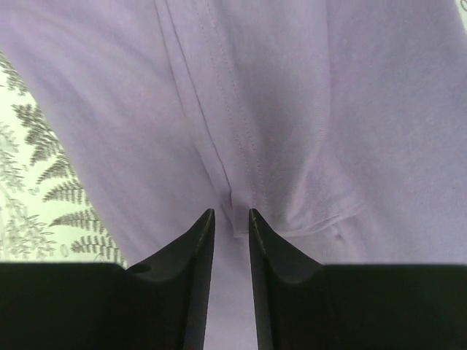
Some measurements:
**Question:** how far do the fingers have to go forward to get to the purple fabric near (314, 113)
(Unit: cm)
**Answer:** Measured along the approach axis, the fingertips are short of the purple fabric near (314, 113) by 4.0 centimetres.

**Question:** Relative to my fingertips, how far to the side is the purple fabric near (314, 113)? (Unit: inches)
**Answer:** The side offset from the fingertips to the purple fabric near (314, 113) works out to 1.7 inches to the right.

